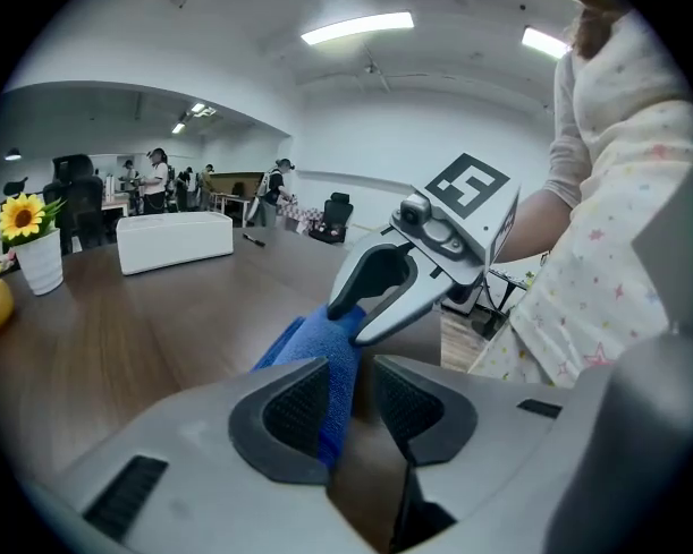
* **point <270, 380> depth value (centimetres):** 7.3
* **point <264, 303> distance from lens (centimetres):** 24.3
* **point <234, 293> vs point <344, 148> farther:** point <344, 148>
* **distant one of point <394, 418>, point <248, 367>:** point <248, 367>
* **estimated 3D distance, point <264, 303> to point <482, 346> (centimetres):** 202.8
* **distance between point <270, 380> and point <394, 418> (centimetres):** 7.8
* **range to point <482, 346> (centimetres):** 141.4
